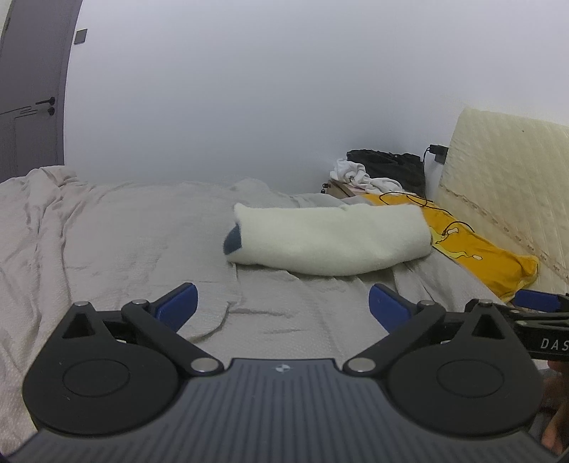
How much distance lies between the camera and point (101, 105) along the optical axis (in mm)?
1269

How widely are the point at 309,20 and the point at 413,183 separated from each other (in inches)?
42.53

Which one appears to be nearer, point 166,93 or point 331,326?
point 331,326

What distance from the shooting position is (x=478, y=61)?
0.921 m

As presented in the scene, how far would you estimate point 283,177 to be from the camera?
150.9cm

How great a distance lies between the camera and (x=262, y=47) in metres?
1.212

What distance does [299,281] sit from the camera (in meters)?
0.547

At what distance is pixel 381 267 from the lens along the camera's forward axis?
0.562 meters

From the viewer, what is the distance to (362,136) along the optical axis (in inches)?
56.09

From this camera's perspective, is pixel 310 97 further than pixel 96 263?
Yes

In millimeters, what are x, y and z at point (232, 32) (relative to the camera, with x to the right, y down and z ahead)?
(-263, -1063, 1170)

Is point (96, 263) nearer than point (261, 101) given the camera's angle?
Yes

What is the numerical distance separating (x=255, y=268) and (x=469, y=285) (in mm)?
506

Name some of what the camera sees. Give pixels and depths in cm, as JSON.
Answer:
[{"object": "folded cream-white fleece garment", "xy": [331, 242], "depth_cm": 58.8}, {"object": "wrinkled grey bedsheet", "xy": [107, 245], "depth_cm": 55.4}]

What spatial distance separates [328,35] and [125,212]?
53.14 inches

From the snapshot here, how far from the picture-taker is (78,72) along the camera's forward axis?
1160mm

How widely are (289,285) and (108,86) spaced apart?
64.05 inches

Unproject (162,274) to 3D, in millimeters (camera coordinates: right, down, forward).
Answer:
(-238, 101, 497)
